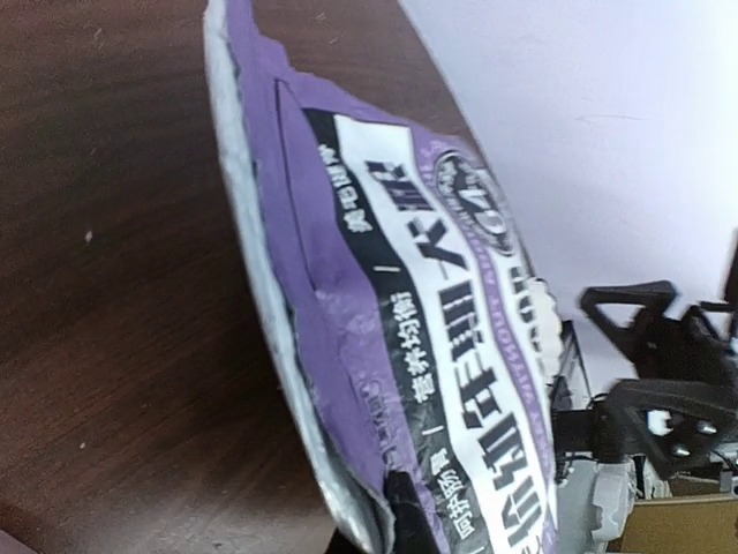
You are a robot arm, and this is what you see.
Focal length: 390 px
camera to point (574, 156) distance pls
20.6 in

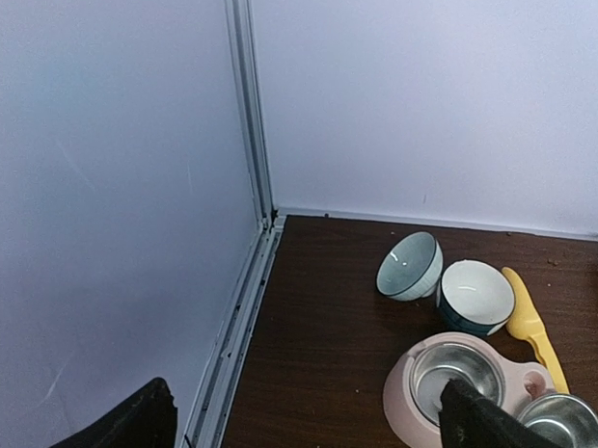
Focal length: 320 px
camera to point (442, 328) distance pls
16.4 in

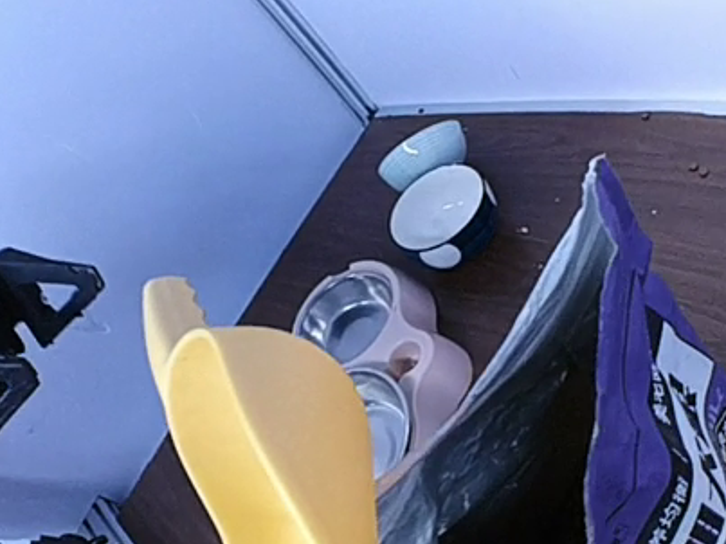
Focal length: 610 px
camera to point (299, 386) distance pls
4.8 in

